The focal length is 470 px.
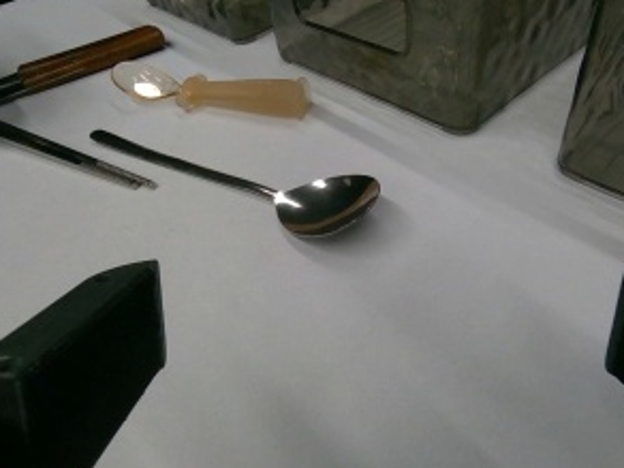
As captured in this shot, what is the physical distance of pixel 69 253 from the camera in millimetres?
209

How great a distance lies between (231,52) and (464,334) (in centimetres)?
25.4

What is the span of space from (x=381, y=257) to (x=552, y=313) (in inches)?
2.47

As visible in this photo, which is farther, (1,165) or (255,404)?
(1,165)

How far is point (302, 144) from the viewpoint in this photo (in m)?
0.24

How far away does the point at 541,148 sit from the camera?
8.14 inches

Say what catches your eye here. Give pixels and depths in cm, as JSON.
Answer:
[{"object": "spoon", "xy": [323, 204], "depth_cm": 18.6}]

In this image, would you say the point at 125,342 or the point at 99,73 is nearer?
the point at 125,342

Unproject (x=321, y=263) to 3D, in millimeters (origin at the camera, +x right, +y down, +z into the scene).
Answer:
(4, 12, 180)

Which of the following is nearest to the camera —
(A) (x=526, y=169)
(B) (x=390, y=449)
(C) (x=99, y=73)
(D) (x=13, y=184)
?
(B) (x=390, y=449)

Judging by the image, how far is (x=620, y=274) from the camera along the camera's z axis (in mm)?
157

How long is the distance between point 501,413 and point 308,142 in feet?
0.51

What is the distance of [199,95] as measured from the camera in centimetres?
27.1

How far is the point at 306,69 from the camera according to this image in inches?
11.27

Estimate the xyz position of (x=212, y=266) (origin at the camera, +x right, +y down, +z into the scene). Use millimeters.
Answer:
(-39, 13, 188)

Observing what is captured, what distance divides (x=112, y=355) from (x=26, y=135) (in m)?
0.26

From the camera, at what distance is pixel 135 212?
22.0cm

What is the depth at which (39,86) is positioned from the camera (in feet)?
1.06
